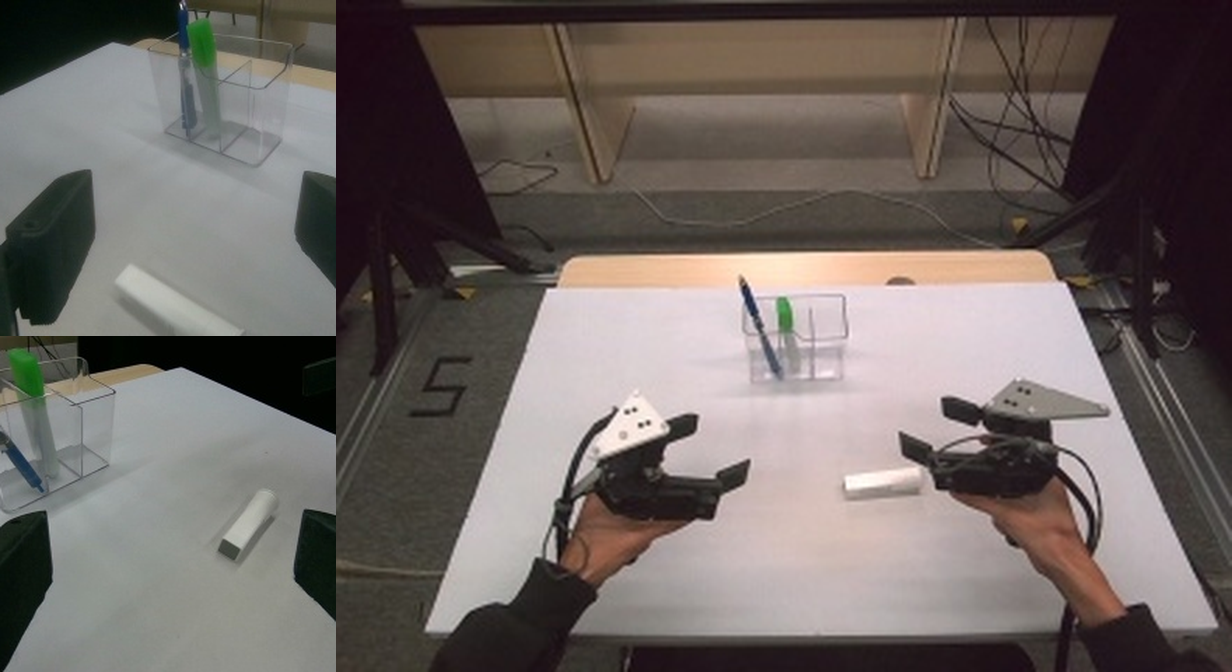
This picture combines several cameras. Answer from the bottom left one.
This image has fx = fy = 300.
### The point at (283, 636) vs the point at (93, 427): is the first one farther from the camera? (Y/N)
N

### what depth is the stick @ (248, 524) at
Answer in meters. Tell me briefly.
About 0.279 meters.

### Give me the range from the camera to the point at (212, 559). Answer in meters. Tell me briefly.
I'd say 0.268 meters.

### From this vantage point, how far off is the point at (252, 598) in meters? Tell me briefly.
Around 0.246 meters.

### Which is the far one, the point at (27, 360) or the point at (7, 633)? Tell me briefly.
The point at (27, 360), it's more distant.

